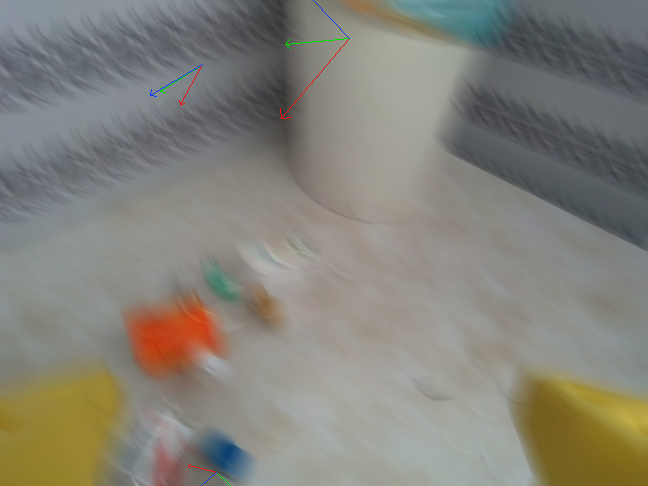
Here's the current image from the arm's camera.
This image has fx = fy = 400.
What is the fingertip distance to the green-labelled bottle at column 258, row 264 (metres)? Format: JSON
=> {"answer_m": 0.374}
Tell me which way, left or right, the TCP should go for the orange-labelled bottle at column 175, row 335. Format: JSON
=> {"answer": "left"}
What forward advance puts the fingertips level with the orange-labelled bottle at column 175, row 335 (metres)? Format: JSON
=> {"answer_m": 0.241}
